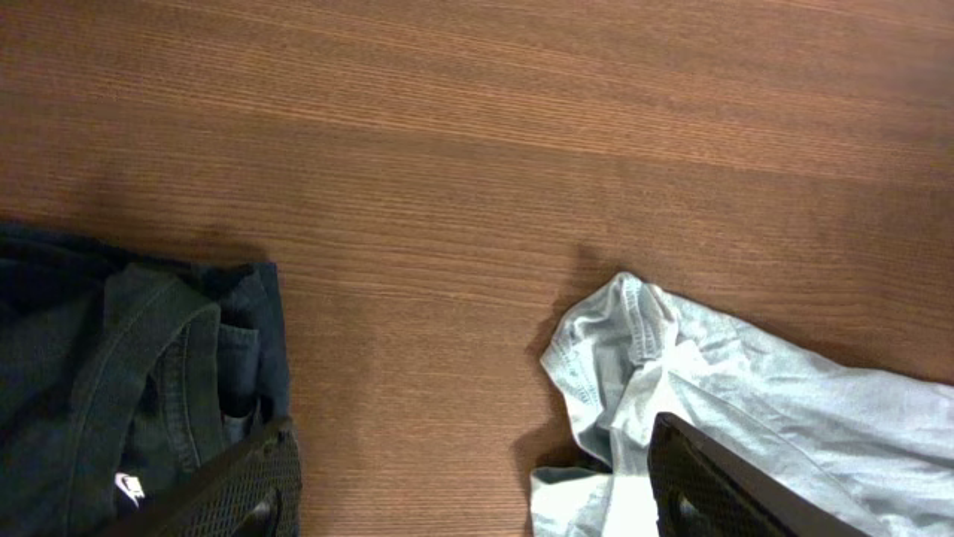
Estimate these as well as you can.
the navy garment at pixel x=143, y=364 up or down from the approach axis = down
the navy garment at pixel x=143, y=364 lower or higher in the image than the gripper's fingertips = higher
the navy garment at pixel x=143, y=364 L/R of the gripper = left
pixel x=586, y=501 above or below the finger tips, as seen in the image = below
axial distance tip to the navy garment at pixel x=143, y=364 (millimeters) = 96
